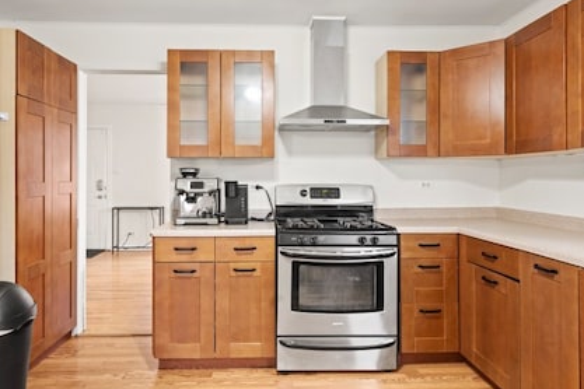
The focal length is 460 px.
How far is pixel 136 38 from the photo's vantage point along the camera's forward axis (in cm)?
355

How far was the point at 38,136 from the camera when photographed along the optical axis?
2.86m

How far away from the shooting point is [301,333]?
296cm

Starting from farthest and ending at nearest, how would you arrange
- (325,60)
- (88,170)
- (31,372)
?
(88,170) → (325,60) → (31,372)

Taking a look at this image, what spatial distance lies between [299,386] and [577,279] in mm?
1605

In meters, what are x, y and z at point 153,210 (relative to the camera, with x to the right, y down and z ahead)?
(-2.21, 0.25, 7.30)

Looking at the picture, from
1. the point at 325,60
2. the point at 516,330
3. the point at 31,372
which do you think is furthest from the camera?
the point at 325,60

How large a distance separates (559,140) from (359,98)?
157 centimetres

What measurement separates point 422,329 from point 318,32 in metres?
2.22

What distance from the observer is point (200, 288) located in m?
2.96

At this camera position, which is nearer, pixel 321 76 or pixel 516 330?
pixel 516 330

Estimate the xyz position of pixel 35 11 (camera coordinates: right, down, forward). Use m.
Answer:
(-1.87, -1.33, 3.27)

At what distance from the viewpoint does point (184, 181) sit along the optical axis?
3300 millimetres

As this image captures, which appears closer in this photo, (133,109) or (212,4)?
(212,4)

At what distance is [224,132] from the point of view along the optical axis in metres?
3.29

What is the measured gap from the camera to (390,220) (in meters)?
3.59

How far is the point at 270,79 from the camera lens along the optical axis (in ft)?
10.8

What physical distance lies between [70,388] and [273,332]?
1.23m

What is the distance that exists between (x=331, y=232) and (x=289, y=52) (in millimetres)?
1560

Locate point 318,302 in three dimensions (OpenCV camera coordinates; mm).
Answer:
(166, 685, 2970)

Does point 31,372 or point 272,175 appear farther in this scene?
point 272,175

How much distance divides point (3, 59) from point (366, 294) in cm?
258

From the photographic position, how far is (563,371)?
2.05m
